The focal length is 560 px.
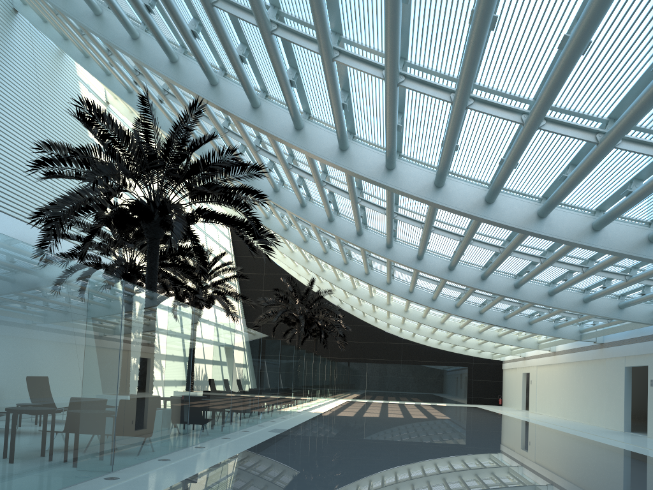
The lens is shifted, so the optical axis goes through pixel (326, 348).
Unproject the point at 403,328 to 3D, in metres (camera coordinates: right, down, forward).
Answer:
(4.74, -1.25, 34.28)

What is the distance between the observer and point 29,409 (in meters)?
5.77

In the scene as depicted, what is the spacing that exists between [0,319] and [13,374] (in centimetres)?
57

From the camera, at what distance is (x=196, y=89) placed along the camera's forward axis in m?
10.8

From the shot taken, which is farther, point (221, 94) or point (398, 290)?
point (398, 290)

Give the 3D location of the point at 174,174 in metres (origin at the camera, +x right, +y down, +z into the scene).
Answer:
(-2.74, -3.13, 10.01)

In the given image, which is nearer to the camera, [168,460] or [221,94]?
[168,460]

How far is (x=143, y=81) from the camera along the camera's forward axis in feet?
48.3

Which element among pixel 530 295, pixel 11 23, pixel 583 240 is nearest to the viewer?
pixel 583 240

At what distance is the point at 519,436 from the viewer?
53.2ft

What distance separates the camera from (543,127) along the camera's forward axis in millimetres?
7124

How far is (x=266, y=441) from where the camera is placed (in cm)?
1231

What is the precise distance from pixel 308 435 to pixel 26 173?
11996 millimetres

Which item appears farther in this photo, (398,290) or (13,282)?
(398,290)

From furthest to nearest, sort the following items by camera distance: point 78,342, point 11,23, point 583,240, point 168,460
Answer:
point 11,23 > point 583,240 > point 168,460 > point 78,342

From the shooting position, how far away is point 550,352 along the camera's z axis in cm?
2814

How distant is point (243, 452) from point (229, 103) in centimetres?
667

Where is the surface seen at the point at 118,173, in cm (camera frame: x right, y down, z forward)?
(-361, -303, 965)

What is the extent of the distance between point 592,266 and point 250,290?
106 ft

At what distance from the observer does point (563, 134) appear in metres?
7.09

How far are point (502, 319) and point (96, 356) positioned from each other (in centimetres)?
1772

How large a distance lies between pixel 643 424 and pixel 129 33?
78.7ft

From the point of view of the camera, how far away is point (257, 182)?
16862mm
